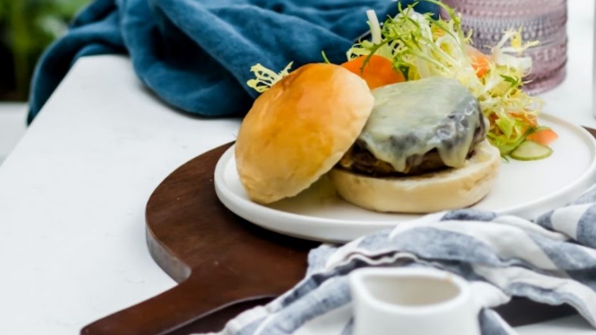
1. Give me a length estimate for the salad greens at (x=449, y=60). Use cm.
19.5
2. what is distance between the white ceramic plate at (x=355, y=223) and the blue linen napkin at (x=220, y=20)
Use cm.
32.3
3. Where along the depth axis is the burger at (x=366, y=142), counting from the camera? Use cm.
109.6
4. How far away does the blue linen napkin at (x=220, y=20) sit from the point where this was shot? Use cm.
136.4
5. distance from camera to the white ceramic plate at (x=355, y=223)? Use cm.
108.9
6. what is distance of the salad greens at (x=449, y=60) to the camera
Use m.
1.203
